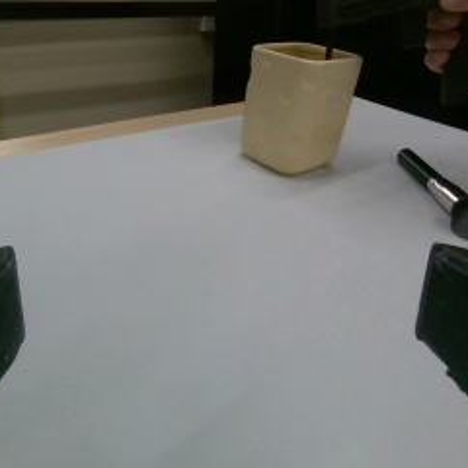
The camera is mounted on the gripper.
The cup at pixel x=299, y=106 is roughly 9.6cm across.
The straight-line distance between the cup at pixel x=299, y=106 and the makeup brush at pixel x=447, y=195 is 15.4cm.
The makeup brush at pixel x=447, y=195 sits 37.3cm from the camera.
